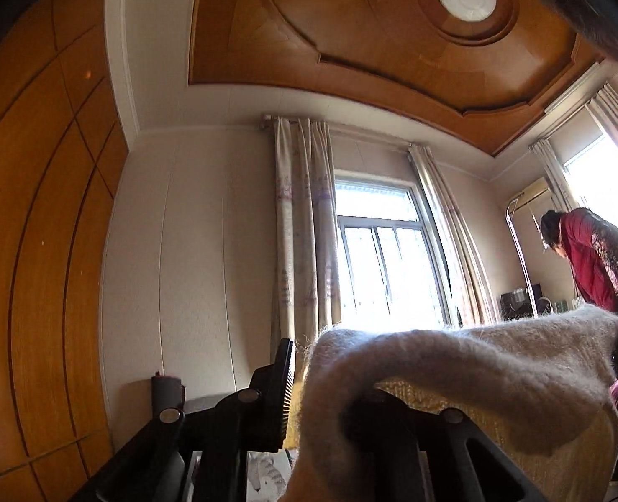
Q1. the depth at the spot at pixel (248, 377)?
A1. about 1.26 m

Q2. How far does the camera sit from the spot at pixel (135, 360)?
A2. about 1.11 m

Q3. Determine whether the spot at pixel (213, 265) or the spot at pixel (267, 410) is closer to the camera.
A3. the spot at pixel (267, 410)

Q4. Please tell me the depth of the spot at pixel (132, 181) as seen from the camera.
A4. about 1.54 m

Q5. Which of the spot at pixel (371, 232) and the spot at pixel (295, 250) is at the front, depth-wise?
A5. the spot at pixel (295, 250)

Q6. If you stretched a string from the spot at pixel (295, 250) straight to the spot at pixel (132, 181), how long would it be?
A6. about 1.36 m

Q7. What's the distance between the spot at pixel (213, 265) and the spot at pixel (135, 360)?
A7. about 0.76 m

